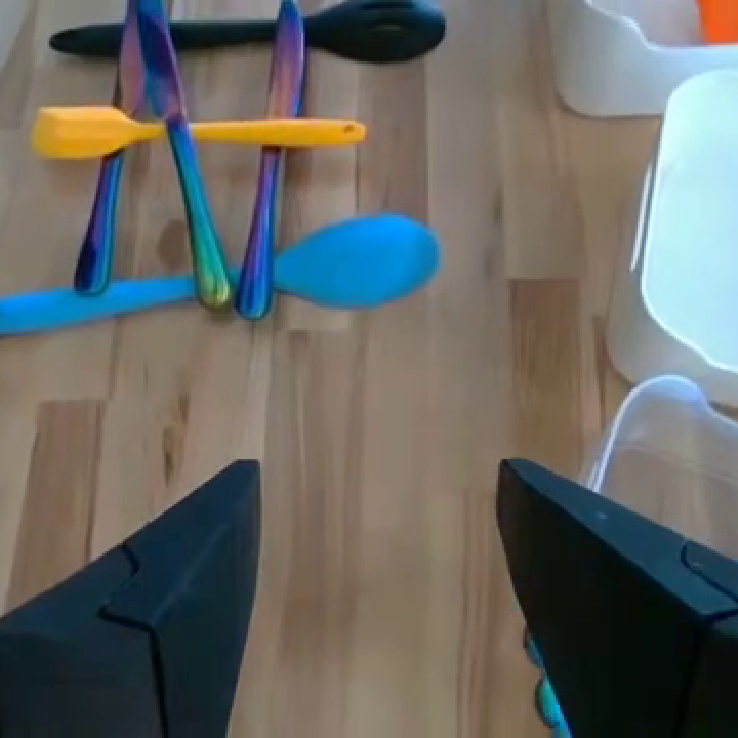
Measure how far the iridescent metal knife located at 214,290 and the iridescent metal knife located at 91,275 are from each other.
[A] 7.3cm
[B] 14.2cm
A
